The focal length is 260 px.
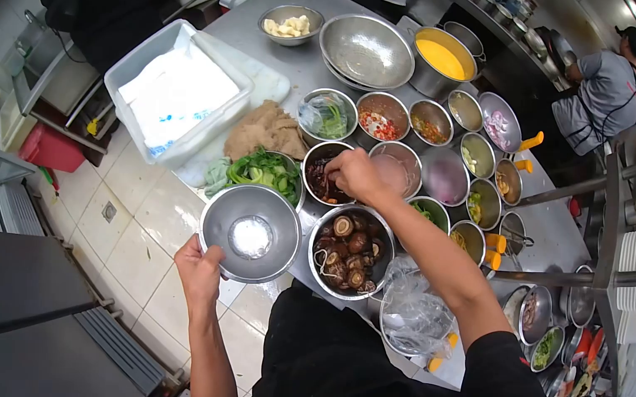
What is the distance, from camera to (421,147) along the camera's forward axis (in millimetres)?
585

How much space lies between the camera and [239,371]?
1105mm

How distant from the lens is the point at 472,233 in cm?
53.8

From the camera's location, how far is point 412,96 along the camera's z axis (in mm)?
636

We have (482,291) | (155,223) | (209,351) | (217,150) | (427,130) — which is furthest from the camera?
(155,223)

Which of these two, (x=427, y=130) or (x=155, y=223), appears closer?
(x=427, y=130)

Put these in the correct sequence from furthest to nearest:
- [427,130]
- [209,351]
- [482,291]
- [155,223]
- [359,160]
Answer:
1. [155,223]
2. [427,130]
3. [359,160]
4. [209,351]
5. [482,291]

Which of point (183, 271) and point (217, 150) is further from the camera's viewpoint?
point (217, 150)

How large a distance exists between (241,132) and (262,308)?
3.381 ft

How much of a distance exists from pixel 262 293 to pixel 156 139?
3.329 ft

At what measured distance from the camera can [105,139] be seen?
1.167 metres

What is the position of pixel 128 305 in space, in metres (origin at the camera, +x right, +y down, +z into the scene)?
(-1.077, 0.600, 1.071)

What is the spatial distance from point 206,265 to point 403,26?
1.555 metres

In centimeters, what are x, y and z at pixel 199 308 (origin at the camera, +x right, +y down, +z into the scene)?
(-16.3, 15.1, 30.1)

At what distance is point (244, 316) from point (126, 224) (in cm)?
84.8

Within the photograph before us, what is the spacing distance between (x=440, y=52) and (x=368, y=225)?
554 mm

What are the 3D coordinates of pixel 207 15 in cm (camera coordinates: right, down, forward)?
(-65.5, -113.3, 116.2)

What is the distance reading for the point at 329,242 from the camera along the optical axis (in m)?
0.470

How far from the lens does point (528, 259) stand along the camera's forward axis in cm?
58.0

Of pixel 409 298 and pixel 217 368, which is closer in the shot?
pixel 217 368

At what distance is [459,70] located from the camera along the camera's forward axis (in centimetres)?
58.7

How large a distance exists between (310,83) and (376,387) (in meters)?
0.635

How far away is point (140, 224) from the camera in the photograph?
1.181m
